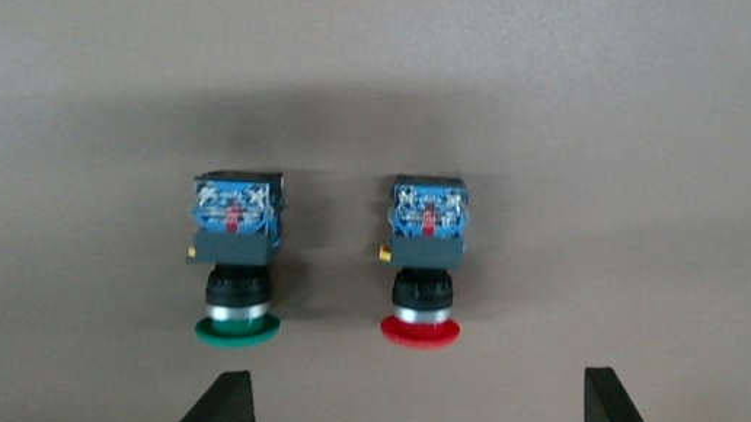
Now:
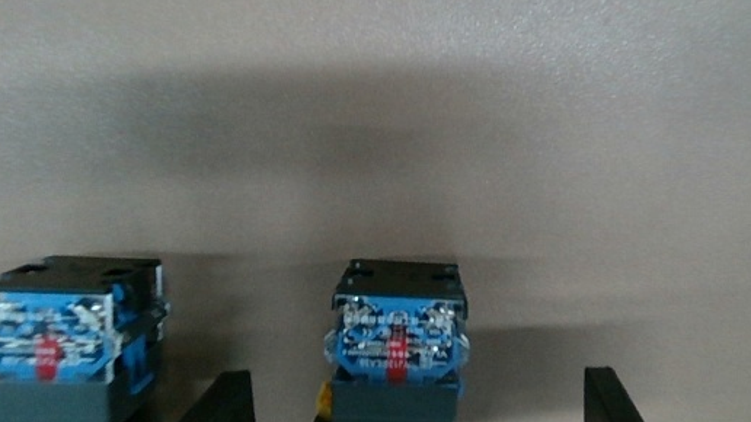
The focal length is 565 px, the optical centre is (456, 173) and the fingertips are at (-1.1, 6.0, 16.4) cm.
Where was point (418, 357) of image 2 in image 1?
[440, 222]
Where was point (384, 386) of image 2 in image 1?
[421, 239]
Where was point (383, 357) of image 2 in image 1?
[421, 221]
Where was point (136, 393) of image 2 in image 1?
[274, 247]
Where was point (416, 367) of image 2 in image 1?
[440, 227]
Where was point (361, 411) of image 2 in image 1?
[408, 252]
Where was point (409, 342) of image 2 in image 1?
[436, 213]
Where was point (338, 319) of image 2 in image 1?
[395, 199]
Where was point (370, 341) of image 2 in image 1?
[414, 212]
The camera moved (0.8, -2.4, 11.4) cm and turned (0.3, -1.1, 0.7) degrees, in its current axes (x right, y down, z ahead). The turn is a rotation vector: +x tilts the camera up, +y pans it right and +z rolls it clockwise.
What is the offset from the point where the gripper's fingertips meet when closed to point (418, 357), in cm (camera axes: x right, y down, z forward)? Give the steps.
Match in image 1: (440, 222)
Lens distortion: small
Corrected for the turn = (440, 222) rotated by (-0.3, 1.1, -0.7) degrees = (451, 225)
Parallax in y = 225 - 357 = -132 px
Pixels from centre = 225 - 173 = 52 px
Depth = (focal length * move down - pixels from centre * move ahead) / parallax = (565 * (-2.4) - 52 * 11.4) / (-132) = (-1356 - 592.8) / (-132) = -1948.8 / (-132) = 14.8 cm
Right of the camera = (x - centre x) * depth / focal length = (418 - 456) * 14.8 / 565 = -1.0 cm
Down from the camera = (y - centre y) * depth / focal length = (357 - 173) * 14.8 / 565 = 4.8 cm
Offset = (right, down, depth) - fingertips = (-1.0, 4.8, 14.8) - (-1.1, 6.0, 16.4) = (0.1, -1.2, -1.6) cm
Between the fingers? maybe
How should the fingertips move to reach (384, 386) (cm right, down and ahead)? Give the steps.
Match in image 1: (421, 239)
Lens distortion: small
Corrected for the turn = (421, 239) rotated by (-0.3, 1.1, -0.7) degrees = (433, 242)
Parallax in y = 242 - 386 = -144 px
Pixels from centre = 242 - 173 = 69 px
Depth = (focal length * move down - pixels from centre * move ahead) / parallax = (565 * (-2.4) - 69 * 11.4) / (-144) = (-1356 - 786.6) / (-144) = -2142.6 / (-144) = 14.9 cm
Right of the camera = (x - centre x) * depth / focal length = (384 - 456) * 14.9 / 565 = -1.9 cm
Down from the camera = (y - centre y) * depth / focal length = (386 - 173) * 14.9 / 565 = 5.6 cm
Offset = (right, down, depth) - fingertips = (-1.9, 5.6, 14.9) - (-1.1, 6.0, 16.4) = (-0.8, -0.4, -1.5) cm
Between the fingers? yes
